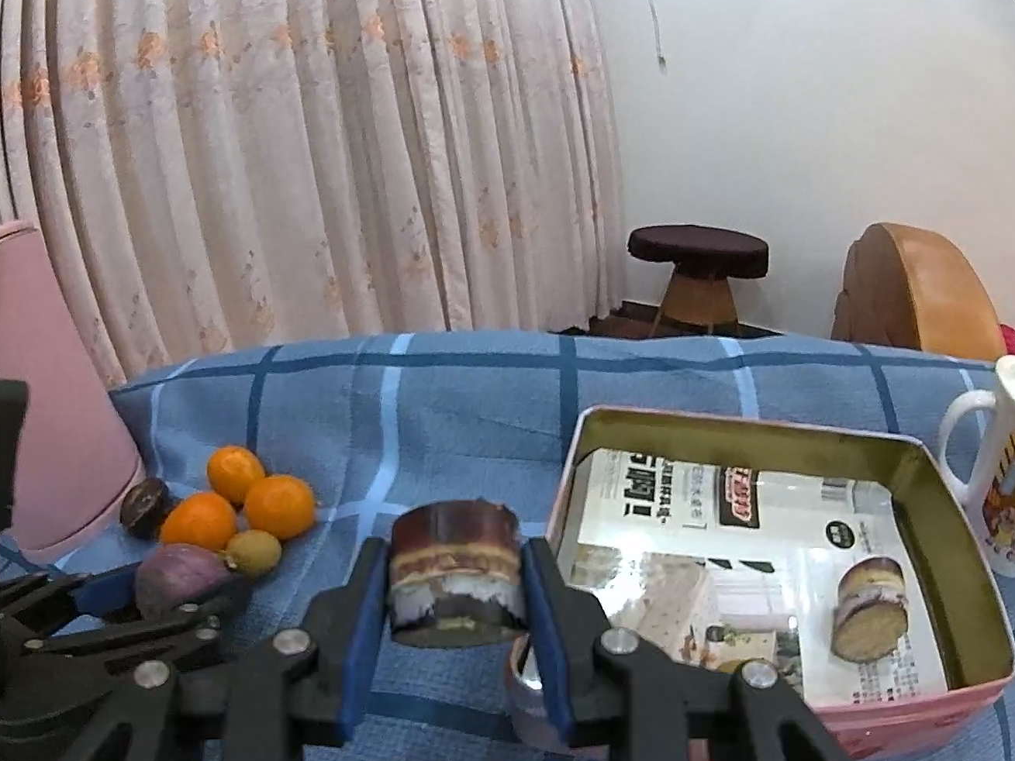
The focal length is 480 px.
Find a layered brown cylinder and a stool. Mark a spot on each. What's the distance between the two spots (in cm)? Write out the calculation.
Layered brown cylinder: at (455, 578), depth ≈ 9.9 cm
Stool: at (699, 260), depth ≈ 157.9 cm
Offset across the image ≈ 119.7 cm
Depth offset = 157.9 - 9.9 = 148.0 cm
Distance = sqrt(offset across the image^2 + depth offset^2) = sqrt(119.7^2 + 148.0^2) = 190.3 cm
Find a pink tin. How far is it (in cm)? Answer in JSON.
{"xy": [738, 423], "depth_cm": 20.2}
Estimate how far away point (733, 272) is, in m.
1.562
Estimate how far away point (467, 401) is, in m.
0.270
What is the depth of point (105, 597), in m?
0.164
